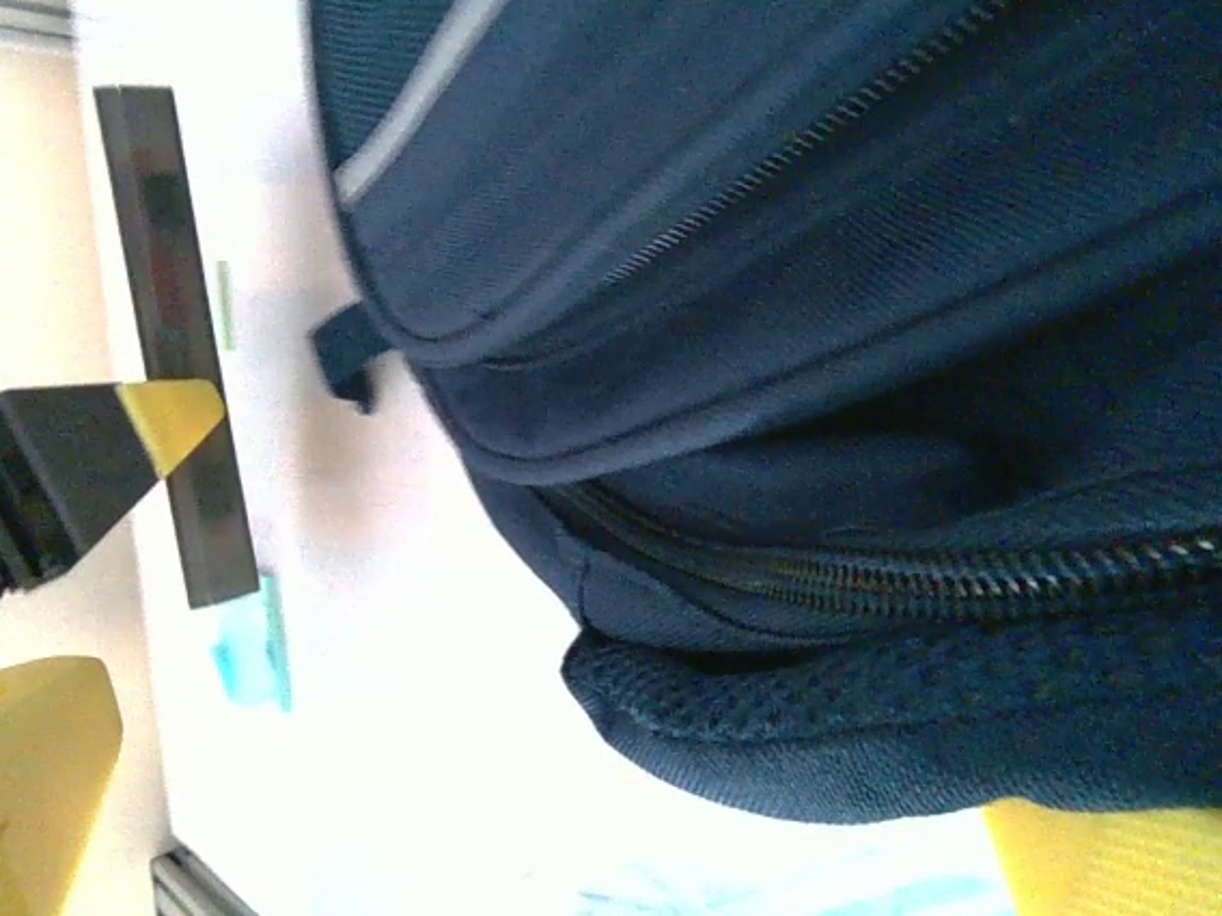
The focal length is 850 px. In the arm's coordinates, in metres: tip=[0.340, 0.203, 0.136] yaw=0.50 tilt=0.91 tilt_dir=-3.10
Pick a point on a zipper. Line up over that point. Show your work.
Zipper: at (837, 580)
Spot straight below the gripper: (764, 612)
Offset right in the picture ≈ 0.011 m
Offset up in the picture ≈ 0.008 m
Picture right, in the arm's axes = (cos(yaw), sin(yaw)) = (cos(0.50), sin(0.50)) = (0.878, 0.479)
Picture up, in the arm's axes = (-sin(yaw), cos(yaw)) = (-0.479, 0.878)
Move = offset right × picture right + offset up × picture up = 0.011 × (0.878, 0.479) + 0.008 × (-0.479, 0.878) = (0.006, 0.012) m
Goal = tip + move = (0.340, 0.203) + (0.006, 0.012) = (0.346, 0.215) m
Distance to move = √(0.006² + 0.012²) = 0.013 m
Lined up to begin with (within 0.02 m)? 0.013 < 0.02, so yes
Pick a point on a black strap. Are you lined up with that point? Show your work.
Black strap: at (348, 343)
Spot straight below the gripper: (764, 612)
Offset right in the picture ≈ -0.236 m
Offset up in the picture ≈ 0.027 m
Picture right, in the arm's axes = (cos(yaw), sin(yaw)) = (cos(0.50), sin(0.50)) = (0.878, 0.479)
Picture up, in the arm's axes = (-sin(yaw), cos(yaw)) = (-0.479, 0.878)
Move = offset right × picture right + offset up × picture up = -0.236 × (0.878, 0.479) + 0.027 × (-0.479, 0.878) = (-0.220, -0.089) m
Goal = tip + move = (0.340, 0.203) + (-0.220, -0.089) = (0.120, 0.114) m
Distance to move = √((-0.220)² + (-0.089)²) = 0.237 m
Lined up (within 0.02 m)? 0.237 ≥ 0.02, so no
